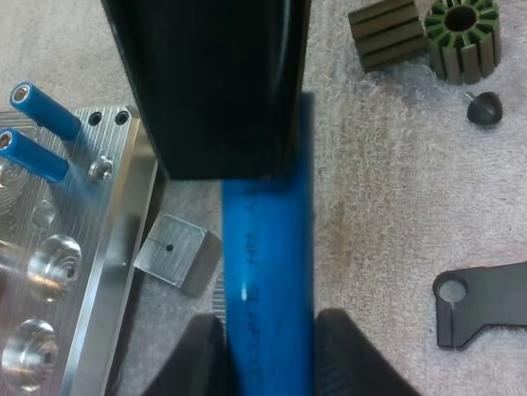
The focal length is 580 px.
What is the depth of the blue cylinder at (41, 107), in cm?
36.2
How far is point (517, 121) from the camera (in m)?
0.33
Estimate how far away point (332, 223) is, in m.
0.35
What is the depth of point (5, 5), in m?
0.58
